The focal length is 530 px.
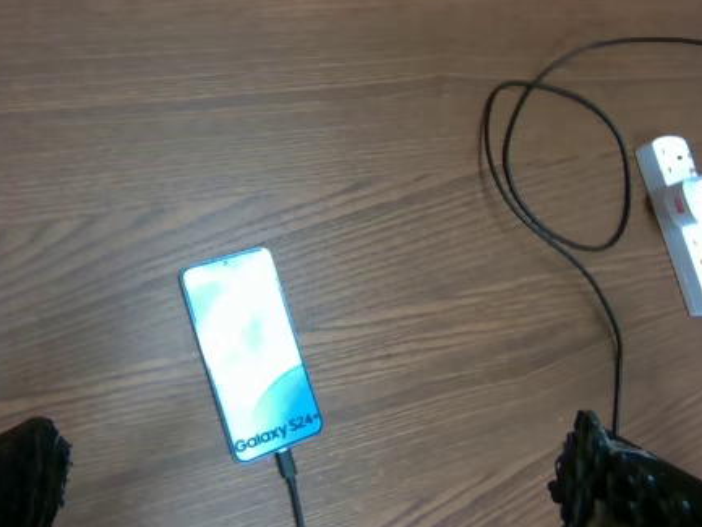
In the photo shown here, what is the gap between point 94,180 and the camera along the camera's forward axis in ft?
1.323

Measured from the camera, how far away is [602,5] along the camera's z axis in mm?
667

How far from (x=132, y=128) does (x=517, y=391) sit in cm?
42.1

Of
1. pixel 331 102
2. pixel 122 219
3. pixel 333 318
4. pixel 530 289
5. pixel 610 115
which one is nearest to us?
pixel 122 219

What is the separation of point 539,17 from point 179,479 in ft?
2.014

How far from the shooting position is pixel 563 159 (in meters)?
0.592

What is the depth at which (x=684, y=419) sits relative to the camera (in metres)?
0.586

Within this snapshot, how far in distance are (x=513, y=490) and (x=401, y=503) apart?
0.114 meters

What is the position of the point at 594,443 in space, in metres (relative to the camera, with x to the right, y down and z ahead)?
(0.041, 0.030, 0.091)

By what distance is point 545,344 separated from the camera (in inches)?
21.07

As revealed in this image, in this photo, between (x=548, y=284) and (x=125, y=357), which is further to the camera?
(x=548, y=284)

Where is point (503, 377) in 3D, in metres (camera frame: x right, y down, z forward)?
(0.144, 0.108, 0.510)

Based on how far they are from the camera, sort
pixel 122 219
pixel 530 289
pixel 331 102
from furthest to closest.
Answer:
pixel 530 289 > pixel 331 102 > pixel 122 219

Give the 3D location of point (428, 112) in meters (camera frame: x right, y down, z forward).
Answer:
(0.078, -0.152, 0.536)

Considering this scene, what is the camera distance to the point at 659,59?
27.09 inches

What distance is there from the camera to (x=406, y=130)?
522mm

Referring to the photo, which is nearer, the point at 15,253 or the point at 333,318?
the point at 15,253

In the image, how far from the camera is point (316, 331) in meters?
0.448

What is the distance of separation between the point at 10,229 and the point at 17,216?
11 millimetres

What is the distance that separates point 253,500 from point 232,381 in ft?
0.304

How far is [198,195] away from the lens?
0.432 metres

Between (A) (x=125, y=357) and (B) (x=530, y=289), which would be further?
(B) (x=530, y=289)

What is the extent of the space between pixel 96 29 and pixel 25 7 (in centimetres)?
5.5
